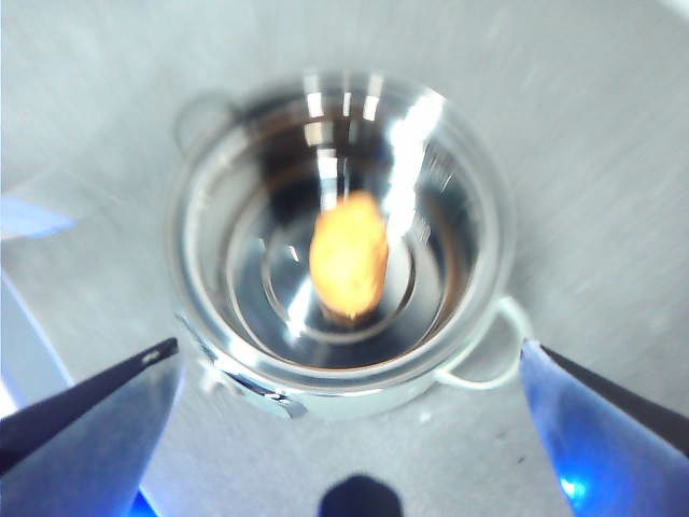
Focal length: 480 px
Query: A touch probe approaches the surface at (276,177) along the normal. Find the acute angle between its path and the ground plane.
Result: ~21 degrees.
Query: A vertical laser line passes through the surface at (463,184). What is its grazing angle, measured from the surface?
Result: ~30 degrees.
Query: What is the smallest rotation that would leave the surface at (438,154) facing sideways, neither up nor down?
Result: ~32 degrees.
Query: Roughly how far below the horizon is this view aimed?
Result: ~69 degrees.
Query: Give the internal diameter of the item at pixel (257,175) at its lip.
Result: ~215 millimetres.
